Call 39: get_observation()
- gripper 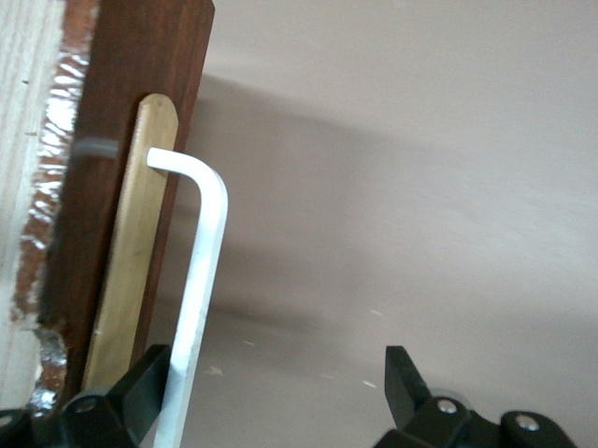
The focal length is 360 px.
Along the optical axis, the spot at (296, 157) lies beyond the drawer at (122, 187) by 0.15 m.
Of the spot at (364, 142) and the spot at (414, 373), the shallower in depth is the spot at (414, 373).
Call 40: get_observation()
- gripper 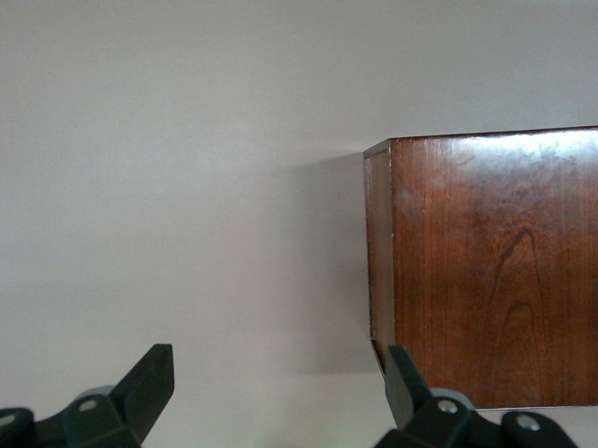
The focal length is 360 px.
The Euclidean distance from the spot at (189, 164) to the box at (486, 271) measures 0.49 m.
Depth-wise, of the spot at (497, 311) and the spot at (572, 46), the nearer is the spot at (497, 311).
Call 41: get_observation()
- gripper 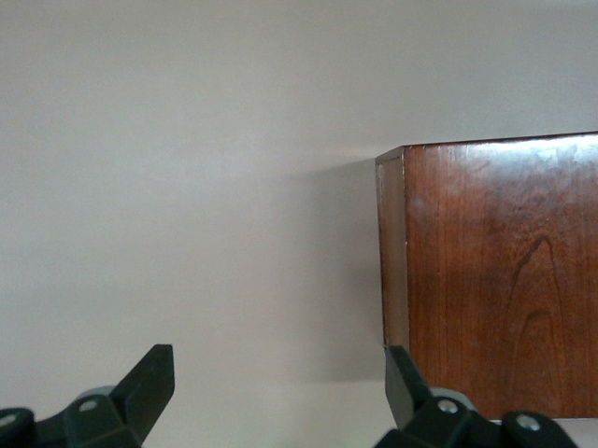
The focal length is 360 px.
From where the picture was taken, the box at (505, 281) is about 0.42 m away.
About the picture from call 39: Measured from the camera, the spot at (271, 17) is 0.29 m away.
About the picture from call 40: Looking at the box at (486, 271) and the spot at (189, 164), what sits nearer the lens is the box at (486, 271).
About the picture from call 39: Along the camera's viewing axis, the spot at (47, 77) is 0.11 m out.
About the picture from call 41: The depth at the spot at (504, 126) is 0.60 m.
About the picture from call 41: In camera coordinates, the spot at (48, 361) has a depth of 0.69 m.
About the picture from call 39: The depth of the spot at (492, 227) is 0.27 m.
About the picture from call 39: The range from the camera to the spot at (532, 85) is 0.27 m.
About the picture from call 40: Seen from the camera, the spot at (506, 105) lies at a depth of 0.60 m.
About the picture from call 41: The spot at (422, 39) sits 0.59 m from the camera.
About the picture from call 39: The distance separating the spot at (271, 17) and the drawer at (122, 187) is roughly 0.22 m.
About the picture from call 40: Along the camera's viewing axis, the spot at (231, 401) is 0.68 m out.
